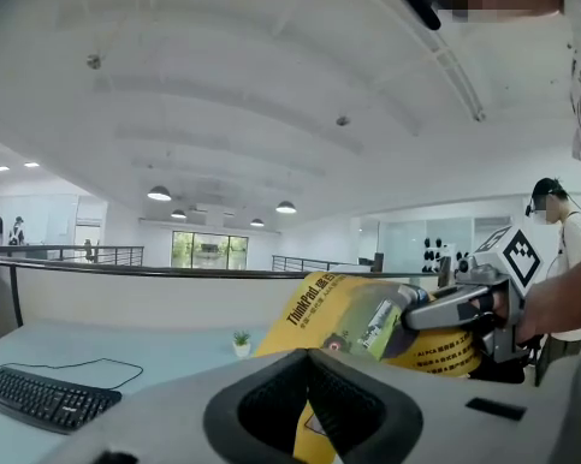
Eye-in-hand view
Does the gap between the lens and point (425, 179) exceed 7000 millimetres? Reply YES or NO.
NO
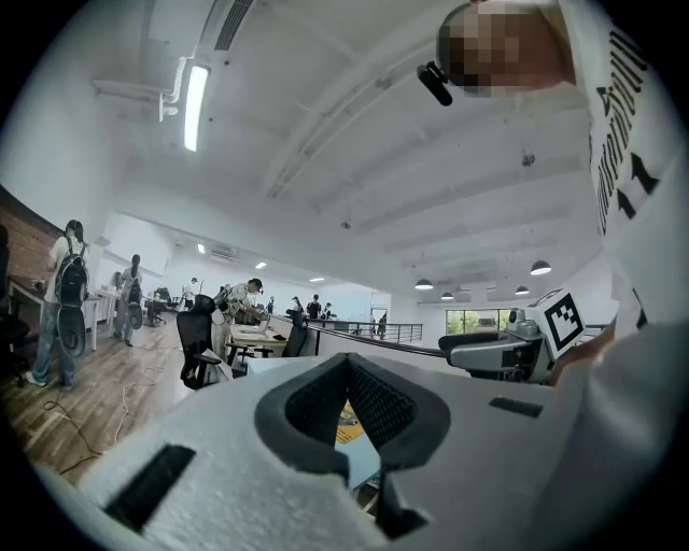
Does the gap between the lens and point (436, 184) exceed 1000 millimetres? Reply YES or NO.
YES
